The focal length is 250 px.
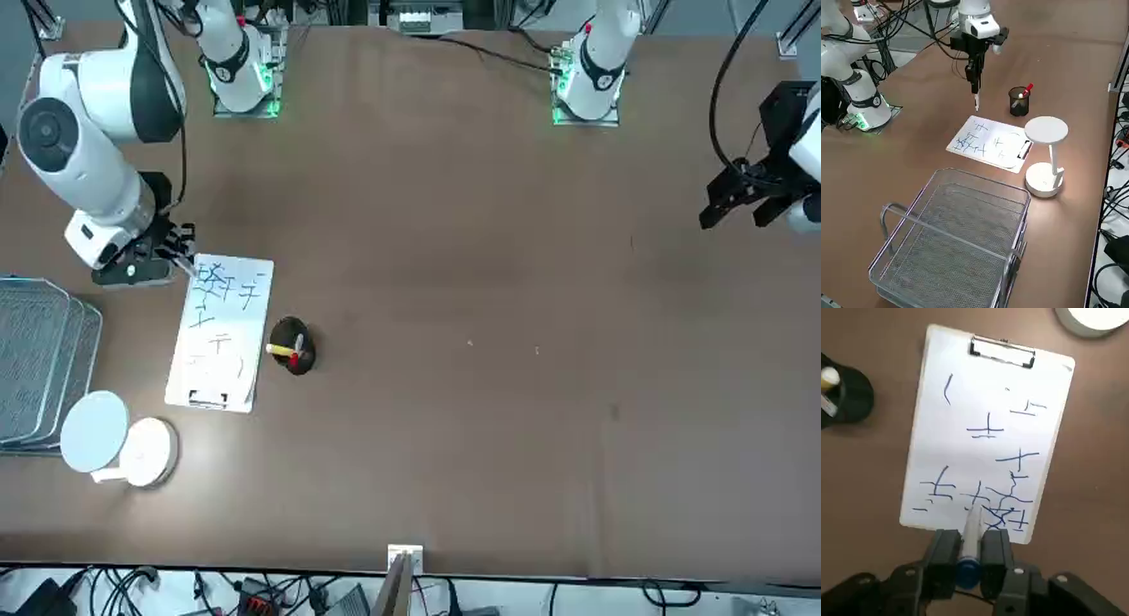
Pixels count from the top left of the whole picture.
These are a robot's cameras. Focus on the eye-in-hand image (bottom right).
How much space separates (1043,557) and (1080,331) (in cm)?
36.7

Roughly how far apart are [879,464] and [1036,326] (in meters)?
0.31

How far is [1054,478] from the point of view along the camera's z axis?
402mm

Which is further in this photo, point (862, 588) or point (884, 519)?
point (884, 519)

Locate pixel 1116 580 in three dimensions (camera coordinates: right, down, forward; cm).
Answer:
(26.5, 22.1, 44.2)

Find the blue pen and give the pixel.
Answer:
(972, 528)

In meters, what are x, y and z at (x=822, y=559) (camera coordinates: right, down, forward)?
(-0.255, 0.164, 0.425)

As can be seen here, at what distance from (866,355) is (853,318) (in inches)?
1.95

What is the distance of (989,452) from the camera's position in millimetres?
392

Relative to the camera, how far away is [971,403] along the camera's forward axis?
14.81 inches

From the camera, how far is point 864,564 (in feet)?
1.41

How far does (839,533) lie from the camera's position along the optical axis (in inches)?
16.40

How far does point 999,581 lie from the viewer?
0.369 ft

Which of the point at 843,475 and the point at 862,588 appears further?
the point at 843,475

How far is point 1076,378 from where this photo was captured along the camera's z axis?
1.222 feet

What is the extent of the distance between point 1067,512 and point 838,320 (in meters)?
0.45

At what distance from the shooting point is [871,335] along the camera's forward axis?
0.36 metres

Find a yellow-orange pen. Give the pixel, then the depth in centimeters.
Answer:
[828, 377], 25.8 centimeters

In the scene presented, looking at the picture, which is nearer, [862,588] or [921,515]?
[862,588]
